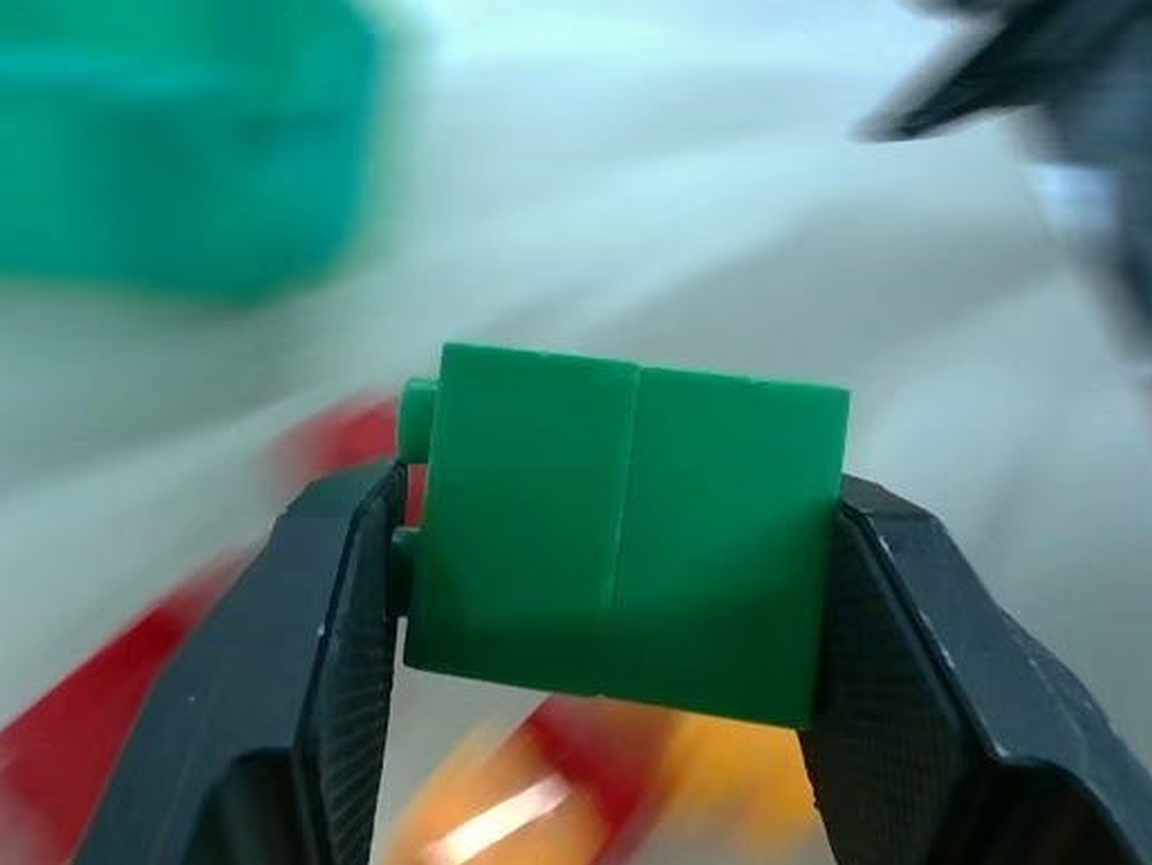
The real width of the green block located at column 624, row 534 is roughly 0.039 meters.
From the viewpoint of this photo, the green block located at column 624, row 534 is 0.086 meters away.
